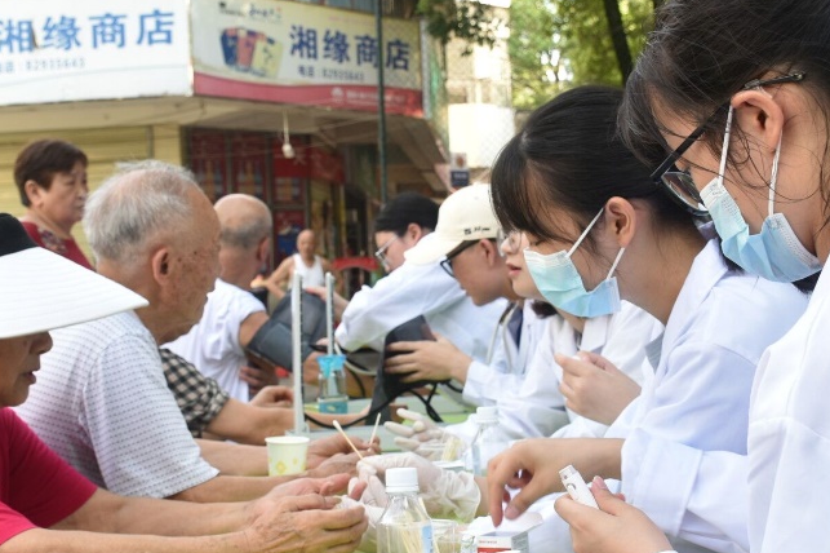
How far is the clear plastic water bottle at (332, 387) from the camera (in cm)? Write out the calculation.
Opposite edges: (333, 353), (333, 413)
Physical span ≈ 23.5 cm
Apparent span = 413 - 353 = 60 px
Focal length ≈ 1360 px
Depth = focal length * physical span / apparent span = 1360 * 23.5 / 60 = 532.7 cm
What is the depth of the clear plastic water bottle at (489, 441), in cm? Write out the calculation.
Opposite edges: (483, 406), (483, 476)
Physical span ≈ 16.9 cm
Apparent span = 476 - 406 = 70 px
Depth = focal length * physical span / apparent span = 1360 * 16.9 / 70 = 328.3 cm
